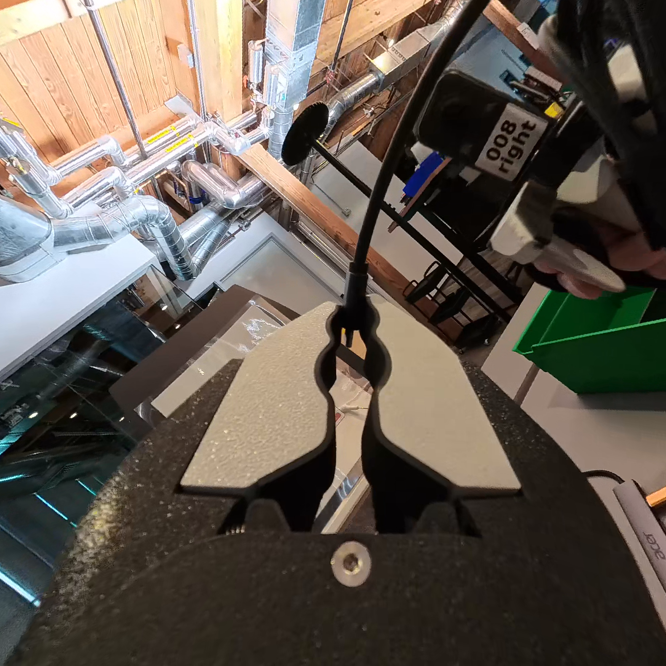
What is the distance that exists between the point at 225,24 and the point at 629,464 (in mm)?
3125

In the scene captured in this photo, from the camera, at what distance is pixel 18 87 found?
7.327 ft

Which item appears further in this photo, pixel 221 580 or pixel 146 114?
pixel 146 114

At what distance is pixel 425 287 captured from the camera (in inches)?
100.67

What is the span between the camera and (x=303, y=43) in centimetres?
254.6

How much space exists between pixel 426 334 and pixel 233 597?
0.259ft

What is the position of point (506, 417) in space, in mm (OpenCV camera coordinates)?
(40, 19, 76)

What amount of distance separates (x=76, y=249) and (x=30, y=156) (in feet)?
2.12

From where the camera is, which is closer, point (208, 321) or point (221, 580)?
point (221, 580)

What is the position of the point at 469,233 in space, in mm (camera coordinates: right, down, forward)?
(1225, -896, 2913)

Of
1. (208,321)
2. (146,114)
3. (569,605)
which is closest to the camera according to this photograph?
(569,605)

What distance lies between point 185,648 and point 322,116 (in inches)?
93.41

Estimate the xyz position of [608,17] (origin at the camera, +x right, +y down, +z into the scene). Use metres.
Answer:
(0.084, -0.096, 0.095)

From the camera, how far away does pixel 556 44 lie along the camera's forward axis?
94mm

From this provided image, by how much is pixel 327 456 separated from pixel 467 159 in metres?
0.23

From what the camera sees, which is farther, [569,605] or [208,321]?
[208,321]

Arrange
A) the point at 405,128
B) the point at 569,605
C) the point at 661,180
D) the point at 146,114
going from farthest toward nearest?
1. the point at 146,114
2. the point at 405,128
3. the point at 661,180
4. the point at 569,605

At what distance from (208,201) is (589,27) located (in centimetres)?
433.0

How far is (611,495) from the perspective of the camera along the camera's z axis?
30.9 cm

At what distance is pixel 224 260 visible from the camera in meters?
4.24

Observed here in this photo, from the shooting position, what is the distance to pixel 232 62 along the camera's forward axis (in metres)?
2.58

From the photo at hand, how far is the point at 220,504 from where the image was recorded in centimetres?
6.3

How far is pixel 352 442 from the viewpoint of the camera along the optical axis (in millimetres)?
473
